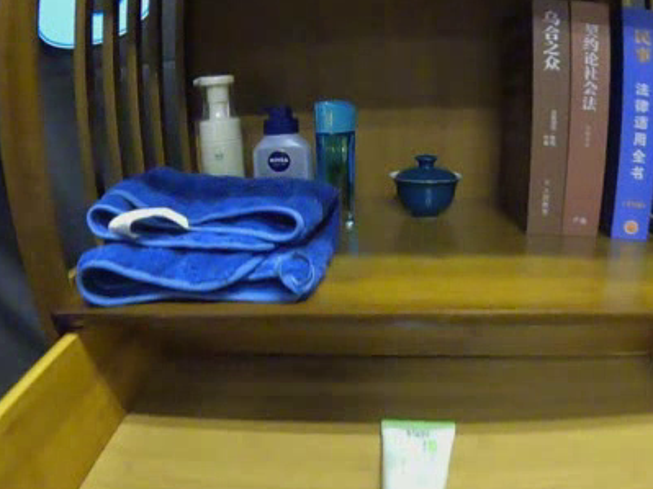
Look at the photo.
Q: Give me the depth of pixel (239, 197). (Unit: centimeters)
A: 41.6
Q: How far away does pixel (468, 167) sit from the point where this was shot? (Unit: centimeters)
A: 64.3
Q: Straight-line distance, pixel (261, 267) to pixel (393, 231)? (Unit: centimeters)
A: 18.9
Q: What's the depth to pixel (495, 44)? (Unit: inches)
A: 23.2
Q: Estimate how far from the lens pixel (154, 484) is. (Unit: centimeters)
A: 33.7
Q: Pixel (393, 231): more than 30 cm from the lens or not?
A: yes
